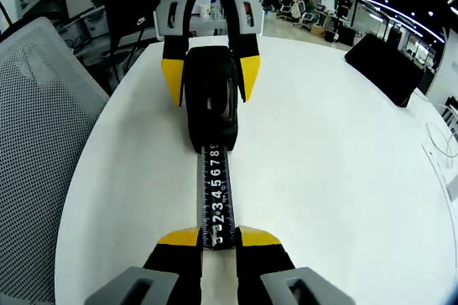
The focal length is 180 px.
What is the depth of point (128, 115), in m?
0.218
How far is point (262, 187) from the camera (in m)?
0.147
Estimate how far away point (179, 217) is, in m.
0.132
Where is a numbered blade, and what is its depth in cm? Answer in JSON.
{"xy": [217, 207], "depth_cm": 12.7}
